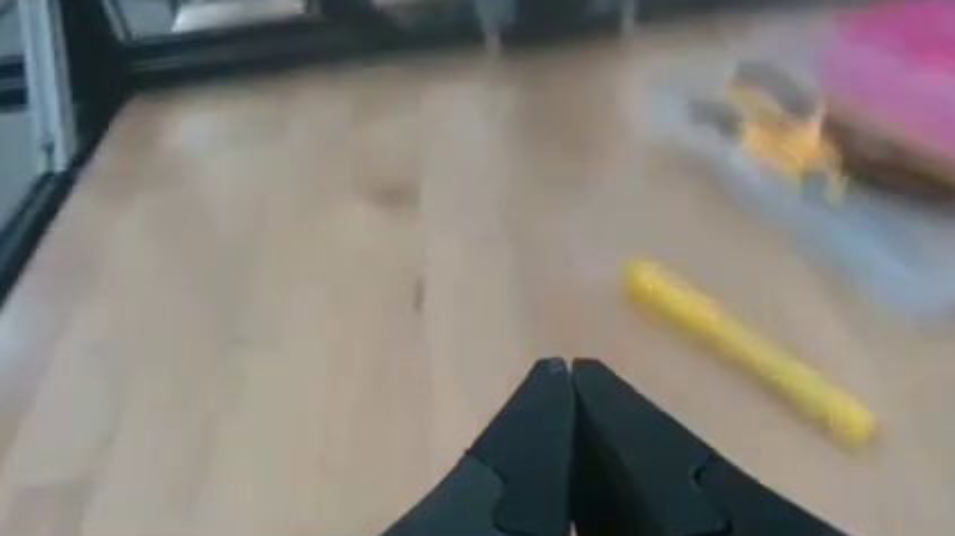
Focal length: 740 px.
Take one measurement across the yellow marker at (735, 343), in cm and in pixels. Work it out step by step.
Real size ≈ 13.0 cm
Edges: (624, 267), (870, 436)
Size in pixels = sqrt((870 - 624)^2 + (436 - 267)^2) = 298 px
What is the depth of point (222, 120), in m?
0.530
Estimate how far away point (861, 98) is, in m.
0.448
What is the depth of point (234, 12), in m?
0.670
